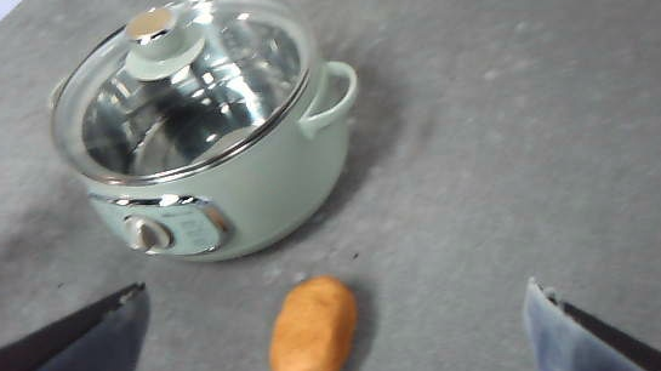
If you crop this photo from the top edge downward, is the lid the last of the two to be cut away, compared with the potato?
no
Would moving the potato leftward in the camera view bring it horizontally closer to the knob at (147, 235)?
yes
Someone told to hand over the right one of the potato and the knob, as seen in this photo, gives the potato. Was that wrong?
no
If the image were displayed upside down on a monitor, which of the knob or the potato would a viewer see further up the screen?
the potato
